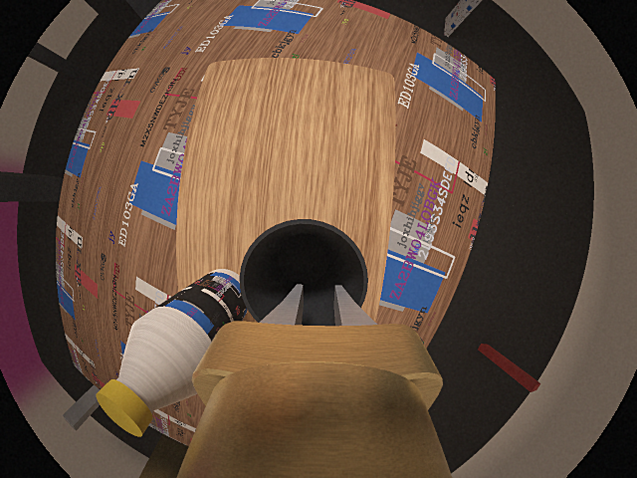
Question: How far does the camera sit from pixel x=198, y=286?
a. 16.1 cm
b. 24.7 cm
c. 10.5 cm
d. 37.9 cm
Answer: a. 16.1 cm

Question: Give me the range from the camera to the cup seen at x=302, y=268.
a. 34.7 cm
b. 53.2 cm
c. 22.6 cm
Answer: c. 22.6 cm

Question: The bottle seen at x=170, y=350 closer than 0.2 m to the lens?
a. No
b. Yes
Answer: b. Yes

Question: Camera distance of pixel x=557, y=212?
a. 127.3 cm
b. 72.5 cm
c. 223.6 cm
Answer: a. 127.3 cm

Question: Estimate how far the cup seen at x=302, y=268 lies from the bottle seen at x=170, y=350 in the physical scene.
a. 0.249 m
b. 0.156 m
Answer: b. 0.156 m

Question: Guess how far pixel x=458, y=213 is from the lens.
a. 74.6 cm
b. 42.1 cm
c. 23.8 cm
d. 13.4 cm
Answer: c. 23.8 cm

